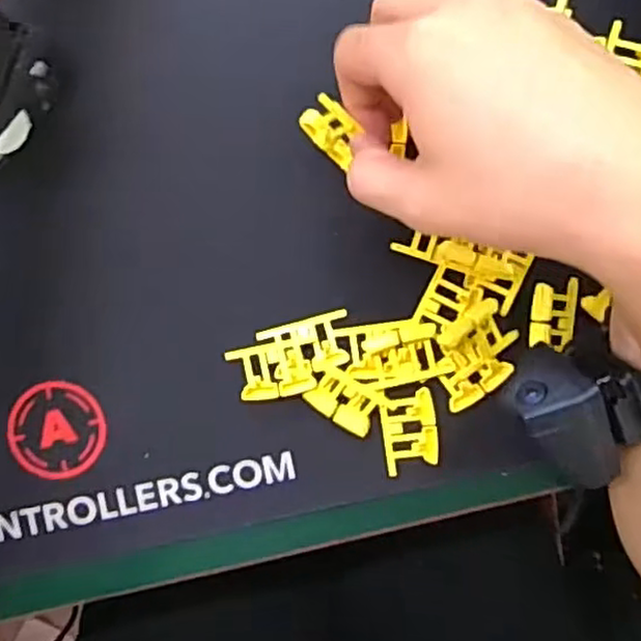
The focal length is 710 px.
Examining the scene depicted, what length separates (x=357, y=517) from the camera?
1.197 ft

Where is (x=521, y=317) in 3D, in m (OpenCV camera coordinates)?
(0.097, -0.002, 0.347)

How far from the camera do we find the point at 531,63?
0.225 metres

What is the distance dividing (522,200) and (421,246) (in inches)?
4.35

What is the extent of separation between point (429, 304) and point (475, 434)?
0.066 meters

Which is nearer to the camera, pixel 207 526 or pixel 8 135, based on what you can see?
pixel 8 135

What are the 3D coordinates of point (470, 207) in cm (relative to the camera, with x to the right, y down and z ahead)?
(5.2, -3.9, 24.4)

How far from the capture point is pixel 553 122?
0.731 feet

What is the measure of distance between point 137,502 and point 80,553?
38mm

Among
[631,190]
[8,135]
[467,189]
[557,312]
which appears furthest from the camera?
[557,312]

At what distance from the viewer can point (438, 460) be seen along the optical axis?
348 mm

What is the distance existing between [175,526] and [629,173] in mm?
262

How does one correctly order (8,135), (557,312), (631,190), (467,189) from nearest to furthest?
(631,190) < (467,189) < (8,135) < (557,312)

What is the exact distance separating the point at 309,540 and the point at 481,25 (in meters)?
0.255

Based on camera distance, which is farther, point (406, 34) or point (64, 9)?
point (64, 9)

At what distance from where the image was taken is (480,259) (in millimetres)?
337

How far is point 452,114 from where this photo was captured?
9.26 inches

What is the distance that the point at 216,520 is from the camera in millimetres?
358

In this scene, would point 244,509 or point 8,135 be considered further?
point 244,509

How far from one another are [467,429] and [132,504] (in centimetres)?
16.9

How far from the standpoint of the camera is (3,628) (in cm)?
112.1

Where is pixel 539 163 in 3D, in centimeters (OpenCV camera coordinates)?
(7.0, -5.0, 22.6)

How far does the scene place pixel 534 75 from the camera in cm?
22.4
